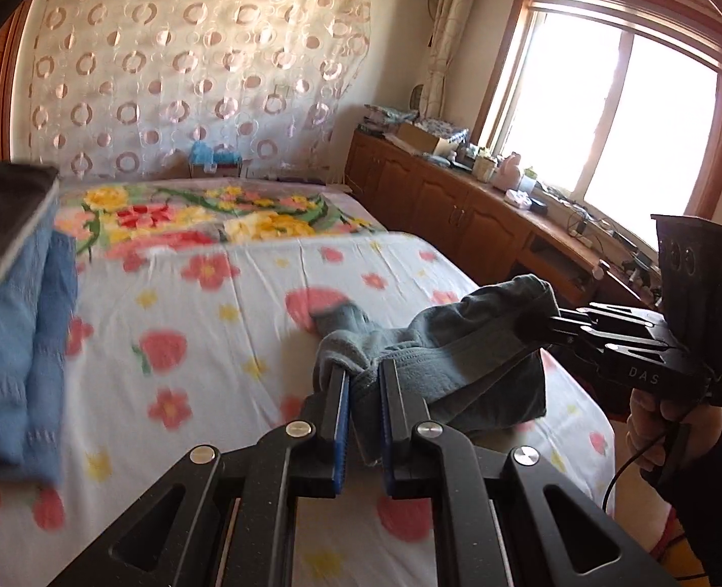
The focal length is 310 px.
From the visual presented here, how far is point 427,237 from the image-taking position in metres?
1.705

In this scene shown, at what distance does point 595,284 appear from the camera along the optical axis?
2.054 feet

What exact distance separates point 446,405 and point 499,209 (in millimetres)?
1378

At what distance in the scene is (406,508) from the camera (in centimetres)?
18.4

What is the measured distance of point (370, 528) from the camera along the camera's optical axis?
16.7cm

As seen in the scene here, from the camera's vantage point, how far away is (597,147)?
1.198 metres

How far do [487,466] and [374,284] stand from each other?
338mm

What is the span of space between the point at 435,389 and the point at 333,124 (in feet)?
7.292

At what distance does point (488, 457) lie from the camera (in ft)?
0.226

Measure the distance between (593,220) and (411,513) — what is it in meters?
1.653

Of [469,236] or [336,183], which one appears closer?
[469,236]

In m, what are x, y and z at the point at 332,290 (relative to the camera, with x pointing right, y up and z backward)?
(-0.033, 0.004, -0.366)

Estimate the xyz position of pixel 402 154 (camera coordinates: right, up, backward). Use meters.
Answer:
(0.245, 0.836, -1.767)

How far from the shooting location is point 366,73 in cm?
182.0

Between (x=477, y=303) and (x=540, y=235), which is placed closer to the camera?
(x=477, y=303)

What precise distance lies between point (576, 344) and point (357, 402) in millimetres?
142

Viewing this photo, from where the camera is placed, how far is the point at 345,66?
1.725 m

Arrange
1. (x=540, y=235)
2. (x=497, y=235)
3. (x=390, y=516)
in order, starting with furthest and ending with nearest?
(x=497, y=235), (x=540, y=235), (x=390, y=516)

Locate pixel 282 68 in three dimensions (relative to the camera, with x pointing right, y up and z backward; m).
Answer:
(-0.492, 1.398, -1.565)

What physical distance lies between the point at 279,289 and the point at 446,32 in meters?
2.223

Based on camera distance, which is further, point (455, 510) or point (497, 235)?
point (497, 235)

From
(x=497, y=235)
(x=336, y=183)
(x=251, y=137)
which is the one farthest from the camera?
(x=336, y=183)

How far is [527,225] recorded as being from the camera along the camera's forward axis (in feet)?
3.987
